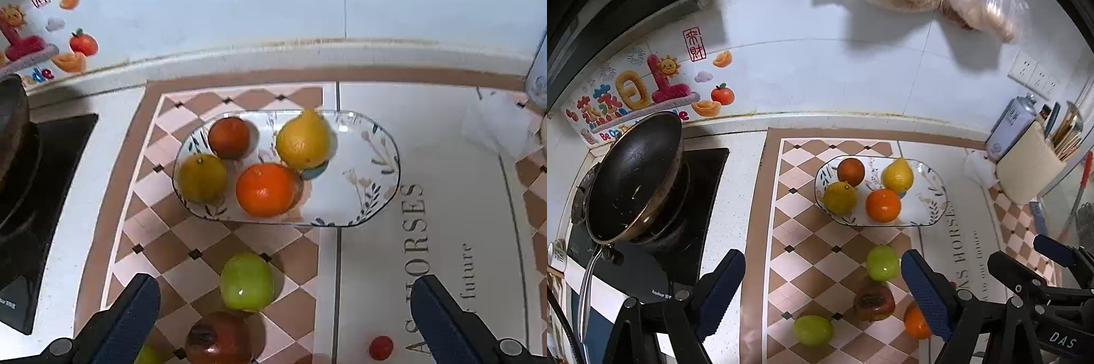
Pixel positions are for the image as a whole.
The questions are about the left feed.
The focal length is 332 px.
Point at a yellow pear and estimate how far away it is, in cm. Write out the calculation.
Location: (304, 138)
Opposite edges: (280, 159), (329, 126)
Apparent size = sqrt((329 - 280)^2 + (159 - 126)^2) = 59 px
Real size: about 6.8 cm
Distance = focal length * real size / apparent size = 332 * 6.8 / 59 = 38.3 cm
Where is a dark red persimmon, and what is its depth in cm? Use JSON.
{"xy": [219, 342], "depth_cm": 27.3}
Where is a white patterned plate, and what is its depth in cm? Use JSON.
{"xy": [367, 164], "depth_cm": 40.0}
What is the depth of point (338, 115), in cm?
42.0
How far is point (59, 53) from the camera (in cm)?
49.0
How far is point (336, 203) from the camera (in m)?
0.381
